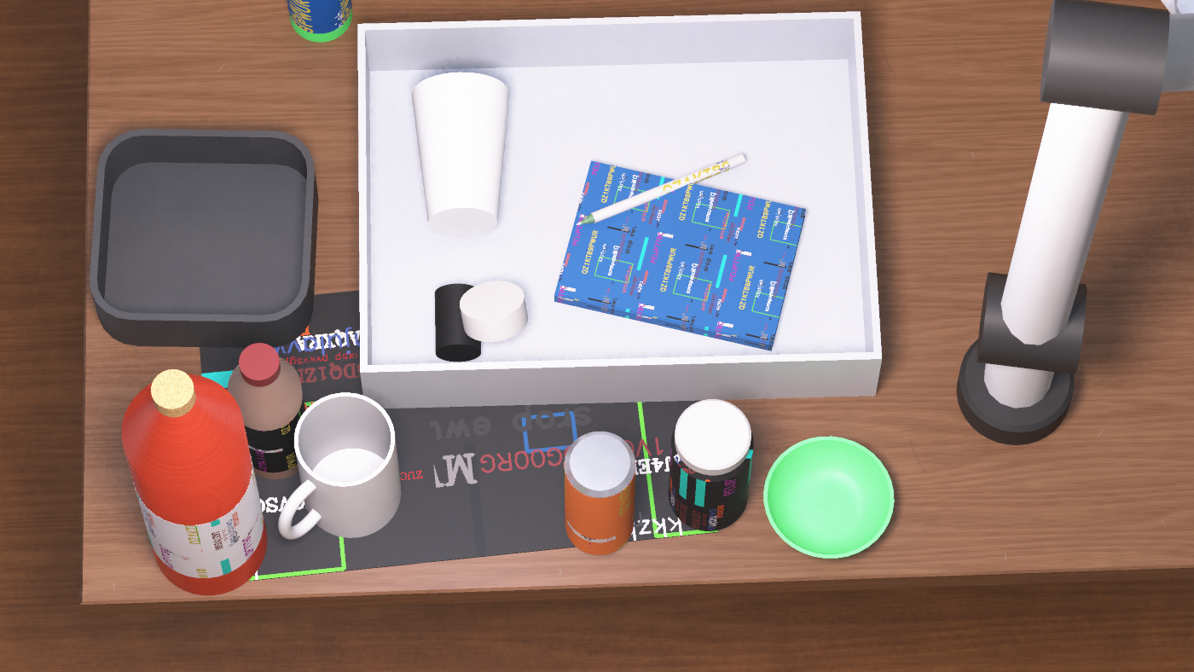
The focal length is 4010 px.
- Depth estimate for the spot at pixel column 342, row 493, please. Give it in meters.
- roughly 3.01 metres
- Where along the depth axis is the book at column 682, row 257, counting from the camera, in meters?
- roughly 3.17 metres
- What's the camera's distance to the can at column 599, row 493, in meters?
- roughly 2.97 metres
- depth from camera for the pen at column 663, row 189
Give it in meters.
- roughly 3.19 metres
- Check whether the distance from the camera to the bowl at column 828, row 497 exceeds 6.5 metres.
- nope
- Relative to the camera, is the spot at pixel column 804, row 592 nearer than the spot at pixel column 195, row 451?
- nope
